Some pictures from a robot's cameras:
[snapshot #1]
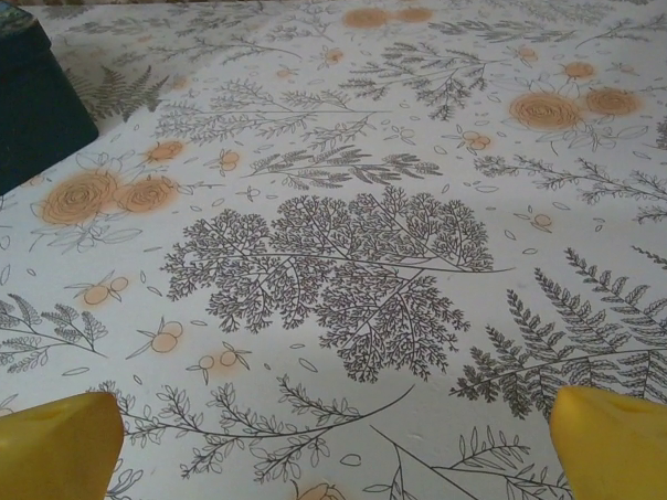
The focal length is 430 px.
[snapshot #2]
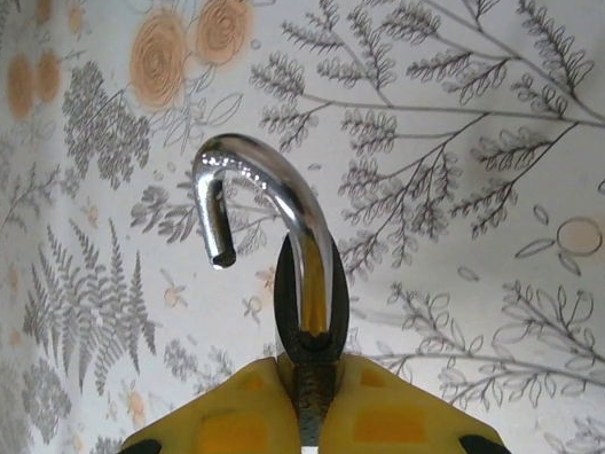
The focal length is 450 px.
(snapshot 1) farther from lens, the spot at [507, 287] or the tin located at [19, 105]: the tin located at [19, 105]
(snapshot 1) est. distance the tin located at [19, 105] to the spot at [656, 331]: 33 centimetres
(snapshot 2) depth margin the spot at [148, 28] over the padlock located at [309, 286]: 12 centimetres
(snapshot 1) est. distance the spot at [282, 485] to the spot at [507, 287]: 12 centimetres
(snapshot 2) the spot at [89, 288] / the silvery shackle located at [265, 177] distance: 21 centimetres
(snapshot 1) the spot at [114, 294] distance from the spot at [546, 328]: 19 centimetres
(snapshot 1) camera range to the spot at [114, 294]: 20 centimetres
